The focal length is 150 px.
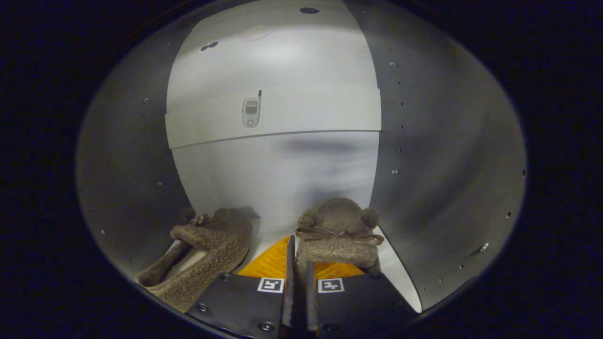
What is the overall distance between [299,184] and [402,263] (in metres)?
0.192

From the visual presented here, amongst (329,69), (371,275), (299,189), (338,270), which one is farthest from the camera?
(299,189)

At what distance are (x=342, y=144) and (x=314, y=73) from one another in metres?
0.118

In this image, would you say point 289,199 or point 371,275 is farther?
point 289,199

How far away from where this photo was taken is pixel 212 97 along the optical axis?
16.3cm

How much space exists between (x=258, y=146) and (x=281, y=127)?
42 mm

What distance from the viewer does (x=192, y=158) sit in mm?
199

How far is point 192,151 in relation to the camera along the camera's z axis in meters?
0.195

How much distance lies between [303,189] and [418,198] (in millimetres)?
155

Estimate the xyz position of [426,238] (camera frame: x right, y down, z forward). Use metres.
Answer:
(0.115, 0.068, 0.101)

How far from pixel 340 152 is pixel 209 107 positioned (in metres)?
0.202

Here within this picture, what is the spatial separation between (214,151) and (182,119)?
0.298 ft

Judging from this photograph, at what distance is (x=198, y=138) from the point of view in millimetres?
187

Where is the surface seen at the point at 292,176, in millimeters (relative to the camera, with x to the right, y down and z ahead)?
(-19, 1, 217)

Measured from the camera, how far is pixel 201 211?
9.75 inches

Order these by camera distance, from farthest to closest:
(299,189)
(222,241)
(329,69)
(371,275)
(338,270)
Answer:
(299,189) > (329,69) > (222,241) > (338,270) > (371,275)

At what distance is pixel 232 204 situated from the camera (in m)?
0.239

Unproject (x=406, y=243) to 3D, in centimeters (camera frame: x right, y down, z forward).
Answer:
(11.6, 8.9, 13.2)

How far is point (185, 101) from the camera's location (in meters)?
0.158

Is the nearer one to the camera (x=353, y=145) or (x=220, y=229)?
(x=220, y=229)

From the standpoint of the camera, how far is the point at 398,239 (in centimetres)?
15.1

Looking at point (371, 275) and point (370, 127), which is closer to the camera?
point (371, 275)

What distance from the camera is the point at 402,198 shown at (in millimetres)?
151
